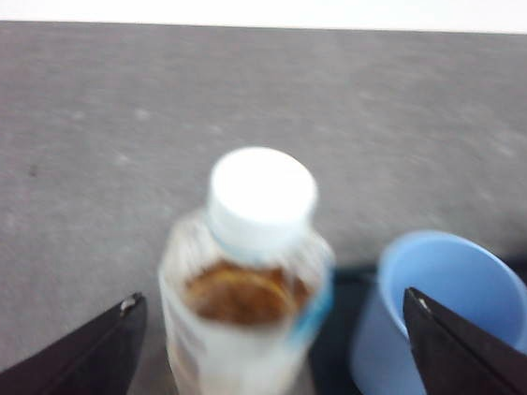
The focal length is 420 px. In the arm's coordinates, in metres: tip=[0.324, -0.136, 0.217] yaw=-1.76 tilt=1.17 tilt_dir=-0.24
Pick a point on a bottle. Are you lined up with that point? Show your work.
Bottle: at (252, 285)
Spot straight below the gripper: (272, 337)
Gap right in the image ≈ -0.008 m
Gap up in the image ≈ 0.010 m
Image right, in the arm's axes = (cos(yaw), sin(yaw)) = (cos(-1.76), sin(-1.76)) = (-0.188, -0.982)
Image up, in the arm's axes = (-sin(yaw), cos(yaw)) = (0.982, -0.188)
Move = gap right * image right + gap up * image up = -0.008 * (-0.188, -0.982) + 0.010 * (0.982, -0.188) = (0.011, 0.006) m
New position = tip + move = (0.324, -0.136) + (0.011, 0.006) = (0.335, -0.130) m
Distance to move = sqrt(0.011^2 + 0.006^2) = 0.013 m
Lined up (within 0.02 m)? 0.013 < 0.02, so yes
